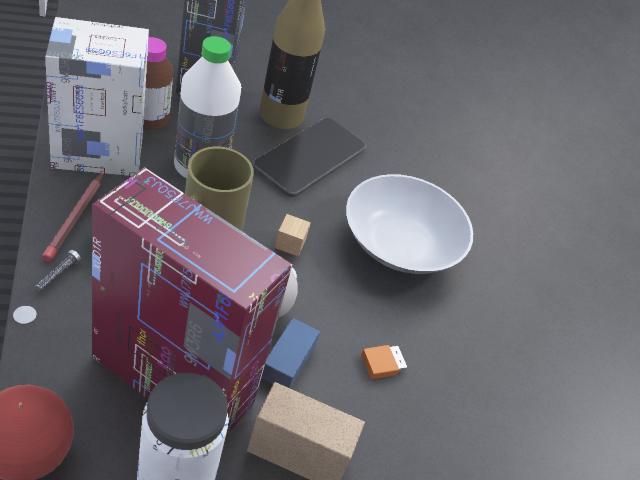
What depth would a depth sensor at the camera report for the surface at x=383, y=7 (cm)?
131.5 centimetres
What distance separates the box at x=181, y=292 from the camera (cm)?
62.7 centimetres
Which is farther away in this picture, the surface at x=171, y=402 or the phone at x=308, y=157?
the phone at x=308, y=157
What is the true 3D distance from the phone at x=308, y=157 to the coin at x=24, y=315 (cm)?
39.8 centimetres
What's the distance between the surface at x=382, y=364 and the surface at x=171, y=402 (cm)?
27.8 centimetres
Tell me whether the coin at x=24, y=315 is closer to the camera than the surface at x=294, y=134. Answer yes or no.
yes
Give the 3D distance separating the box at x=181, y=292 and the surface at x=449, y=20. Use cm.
86.8 centimetres
